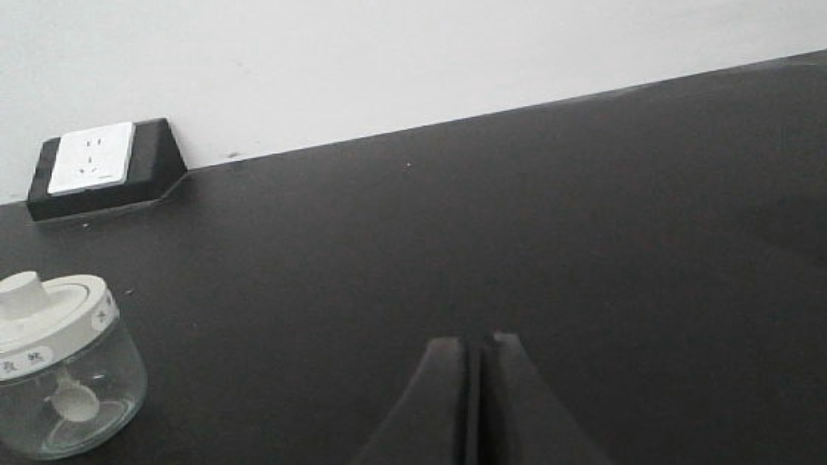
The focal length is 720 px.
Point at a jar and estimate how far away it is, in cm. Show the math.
Pixel: (61, 369)
Opposite edges: (73, 275), (73, 455)
Apparent span = 455 − 275 = 180 px
Real span ≈ 10.2 cm
Depth = focal length × real span ÷ apparent span = 720 × 10.2 ÷ 180 = 40.8 cm
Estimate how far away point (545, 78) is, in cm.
84.8
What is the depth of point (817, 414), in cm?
33.2
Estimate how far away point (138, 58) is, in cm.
82.8
